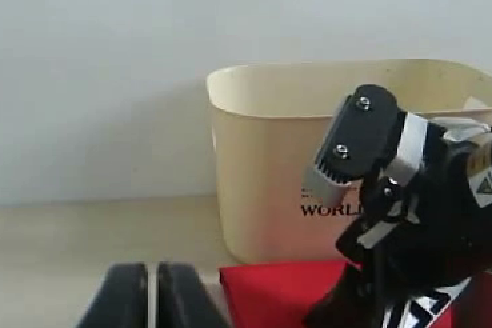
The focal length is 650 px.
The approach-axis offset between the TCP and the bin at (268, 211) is 39 cm.
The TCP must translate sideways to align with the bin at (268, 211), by 10 cm to the right.
